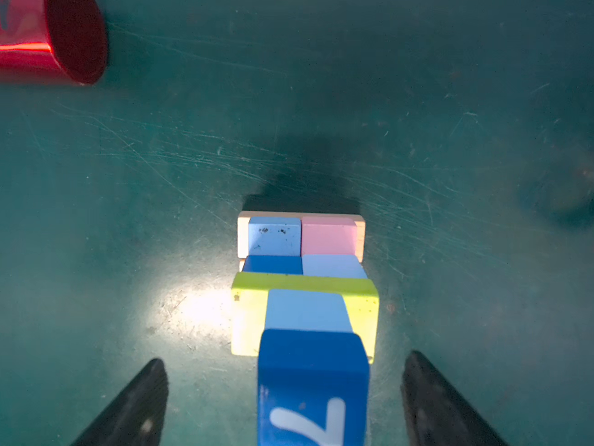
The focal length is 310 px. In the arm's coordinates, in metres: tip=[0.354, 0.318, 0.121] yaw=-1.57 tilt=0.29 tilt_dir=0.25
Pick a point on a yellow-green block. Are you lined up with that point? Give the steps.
Yellow-green block: at (251, 285)
Going straight down, the gripper lands at: (273, 372)
Offset right in the picture: about -0.012 m
Offset up in the picture: about 0.010 m
Picture right, in the arm's axes = (cos(yaw), sin(yaw)) = (cos(-1.57), sin(-1.57)) = (0.001, -1.000)
Picture up, in the arm's axes = (-sin(yaw), cos(yaw)) = (1.000, 0.001)
Move = offset right * picture right + offset up * picture up = -0.012 * (0.001, -1.000) + 0.010 * (1.000, 0.001) = (0.010, 0.012) m
Target = tip + move = (0.354, 0.318) + (0.010, 0.012) = (0.364, 0.330) m
Length of the move = sqrt(0.010^2 + 0.012^2) = 0.016 m
Lined up (within 0.02 m)? 0.016 < 0.02, so yes
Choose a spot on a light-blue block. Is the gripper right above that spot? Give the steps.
Light-blue block: at (275, 232)
Going straight down, the gripper lands at: (273, 372)
Offset right in the picture: about -0.004 m
Offset up in the picture: about 0.019 m
Picture right, in the arm's axes = (cos(yaw), sin(yaw)) = (cos(-1.57), sin(-1.57)) = (0.001, -1.000)
Picture up, in the arm's axes = (-sin(yaw), cos(yaw)) = (1.000, 0.001)
Move = offset right * picture right + offset up * picture up = -0.004 * (0.001, -1.000) + 0.019 * (1.000, 0.001) = (0.019, 0.004) m
Target = tip + move = (0.354, 0.318) + (0.019, 0.004) = (0.373, 0.322) m
Length of the move = sqrt(0.019^2 + 0.004^2) = 0.019 m
Lined up (within 0.02 m)? 0.019 < 0.02, so yes
